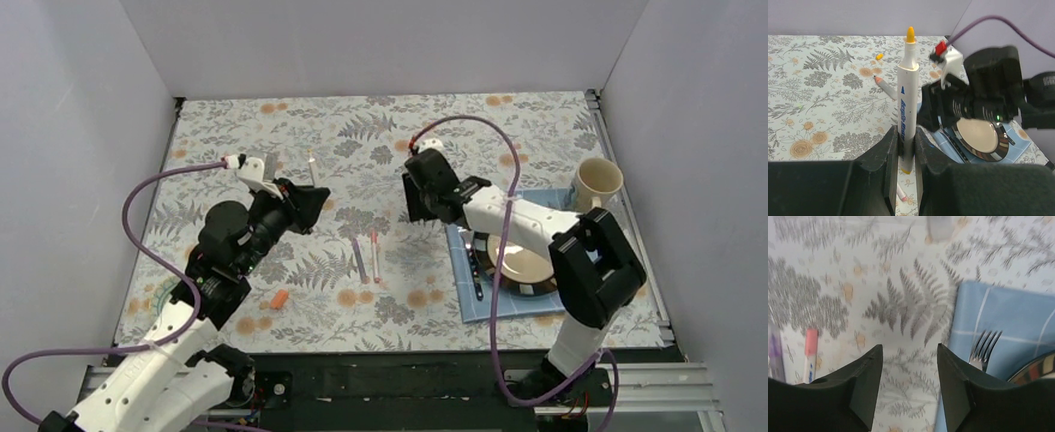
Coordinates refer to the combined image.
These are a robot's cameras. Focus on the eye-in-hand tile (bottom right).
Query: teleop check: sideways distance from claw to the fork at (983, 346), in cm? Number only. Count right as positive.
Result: 8.7
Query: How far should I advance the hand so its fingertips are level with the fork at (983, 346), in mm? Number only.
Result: 35
